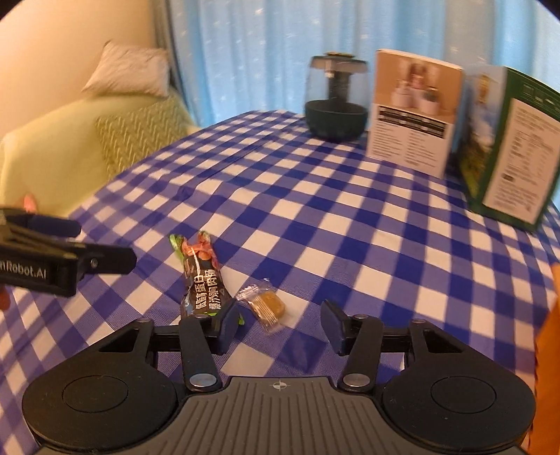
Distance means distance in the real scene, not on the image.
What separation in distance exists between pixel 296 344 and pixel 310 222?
0.14 m

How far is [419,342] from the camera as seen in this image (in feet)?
0.23

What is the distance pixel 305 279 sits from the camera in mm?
218

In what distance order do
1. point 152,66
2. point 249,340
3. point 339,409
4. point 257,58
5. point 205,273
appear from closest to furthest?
point 339,409 → point 249,340 → point 205,273 → point 257,58 → point 152,66

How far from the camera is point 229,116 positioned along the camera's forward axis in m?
1.10

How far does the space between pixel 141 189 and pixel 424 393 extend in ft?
1.30

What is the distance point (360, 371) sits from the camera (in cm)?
6.0

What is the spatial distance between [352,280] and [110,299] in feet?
0.72

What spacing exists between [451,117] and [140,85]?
125.2 centimetres

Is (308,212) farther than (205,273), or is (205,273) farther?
(308,212)

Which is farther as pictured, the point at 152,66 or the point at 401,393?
the point at 152,66

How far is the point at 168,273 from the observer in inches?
8.93

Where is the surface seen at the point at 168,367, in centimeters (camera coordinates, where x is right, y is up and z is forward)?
(-7.7, -8.7, 15.6)

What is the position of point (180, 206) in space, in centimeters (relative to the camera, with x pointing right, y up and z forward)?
(-12.1, 4.5, 30.5)

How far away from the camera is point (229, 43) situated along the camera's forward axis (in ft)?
2.79

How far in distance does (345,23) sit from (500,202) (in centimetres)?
61.7

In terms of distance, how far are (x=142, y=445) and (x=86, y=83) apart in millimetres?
1449

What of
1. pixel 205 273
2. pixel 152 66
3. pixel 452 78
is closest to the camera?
pixel 205 273

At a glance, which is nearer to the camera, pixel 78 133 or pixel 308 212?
pixel 308 212

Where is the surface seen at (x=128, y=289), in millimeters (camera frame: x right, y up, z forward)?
(-139, -43, 212)

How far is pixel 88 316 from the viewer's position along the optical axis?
0.19 meters

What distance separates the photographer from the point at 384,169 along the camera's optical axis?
0.36 metres

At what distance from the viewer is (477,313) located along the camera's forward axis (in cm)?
17.5
